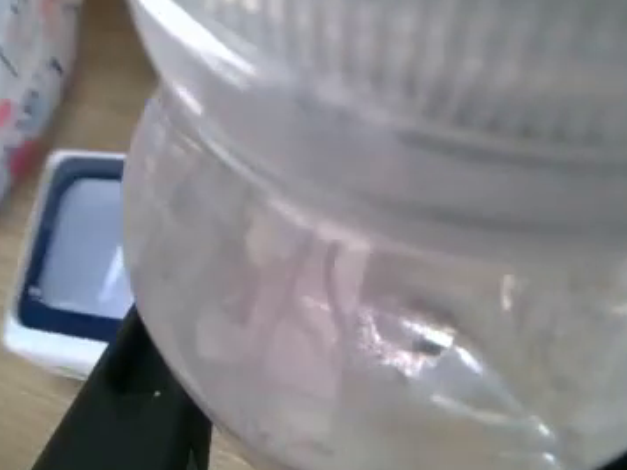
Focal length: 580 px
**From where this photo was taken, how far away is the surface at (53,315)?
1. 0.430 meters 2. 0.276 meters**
2

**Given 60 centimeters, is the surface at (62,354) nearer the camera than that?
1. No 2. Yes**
2

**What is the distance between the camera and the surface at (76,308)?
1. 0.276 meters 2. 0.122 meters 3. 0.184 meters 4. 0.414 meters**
1

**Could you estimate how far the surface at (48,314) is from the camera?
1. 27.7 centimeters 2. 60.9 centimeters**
1

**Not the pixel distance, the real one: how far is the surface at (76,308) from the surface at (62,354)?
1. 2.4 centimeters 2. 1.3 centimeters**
1

